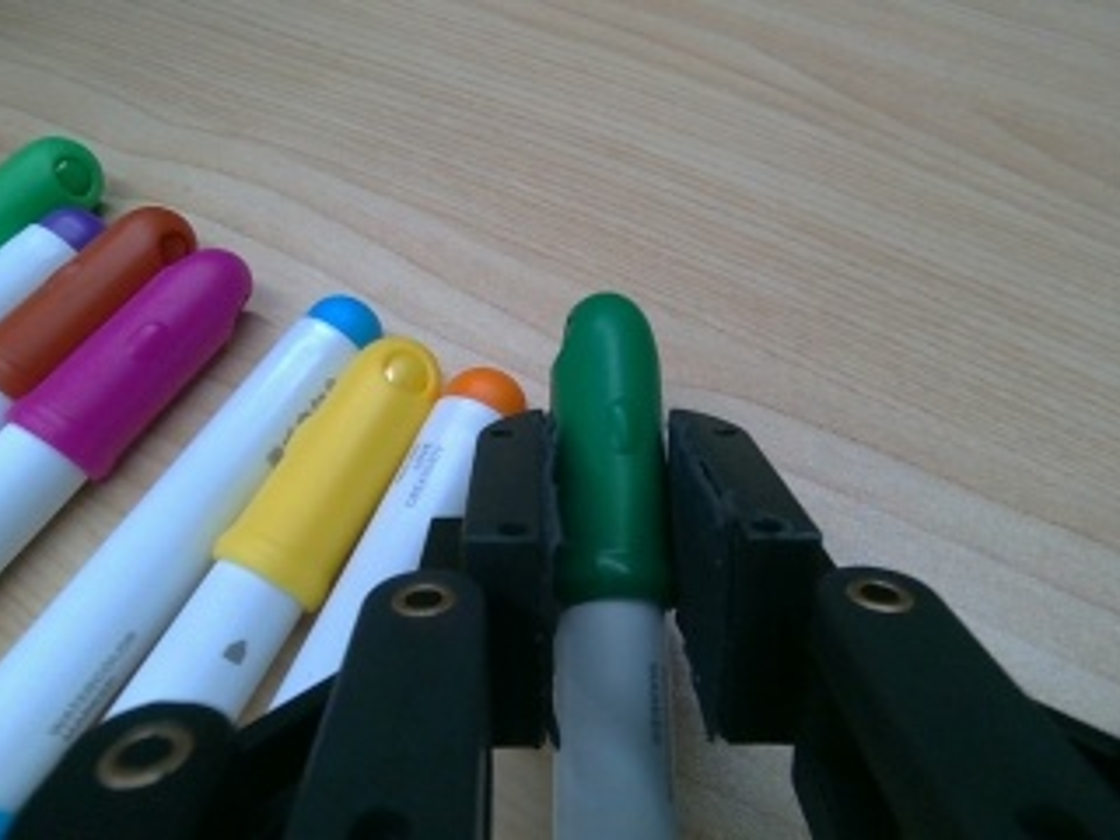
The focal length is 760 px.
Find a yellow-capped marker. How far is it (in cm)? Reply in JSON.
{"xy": [285, 544], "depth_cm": 11.2}
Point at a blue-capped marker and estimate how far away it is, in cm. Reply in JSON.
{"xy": [33, 708], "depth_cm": 9.8}
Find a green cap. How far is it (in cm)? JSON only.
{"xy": [47, 176], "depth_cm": 15.3}
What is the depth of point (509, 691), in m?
0.074
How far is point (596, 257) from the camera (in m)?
0.160
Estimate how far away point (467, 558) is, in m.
0.071
